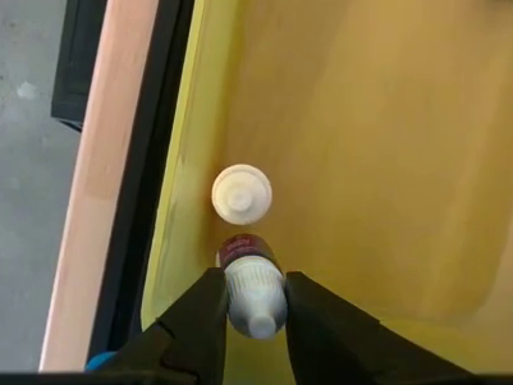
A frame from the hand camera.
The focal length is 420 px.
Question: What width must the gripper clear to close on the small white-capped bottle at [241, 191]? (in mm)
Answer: 18 mm

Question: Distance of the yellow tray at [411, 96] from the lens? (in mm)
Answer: 144 mm

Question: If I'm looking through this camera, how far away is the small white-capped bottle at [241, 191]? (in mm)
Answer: 126 mm

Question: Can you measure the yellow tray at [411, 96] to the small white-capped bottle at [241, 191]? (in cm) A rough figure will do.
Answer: 7 cm

